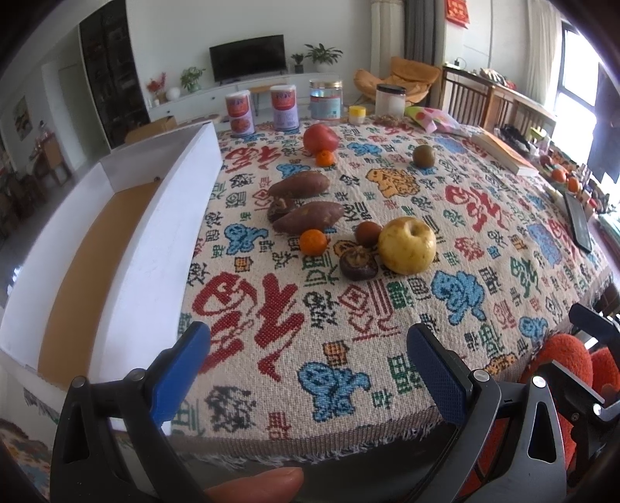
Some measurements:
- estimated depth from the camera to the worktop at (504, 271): 24.5 centimetres
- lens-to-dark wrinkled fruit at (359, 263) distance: 24.2 centimetres
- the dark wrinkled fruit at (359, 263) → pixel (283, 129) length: 46.5 centimetres
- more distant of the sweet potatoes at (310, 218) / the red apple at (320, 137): the red apple
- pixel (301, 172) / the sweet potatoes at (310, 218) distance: 9.6 centimetres
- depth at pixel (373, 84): 172.8 centimetres
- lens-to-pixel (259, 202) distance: 35.7 centimetres
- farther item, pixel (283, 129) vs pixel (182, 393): pixel (283, 129)
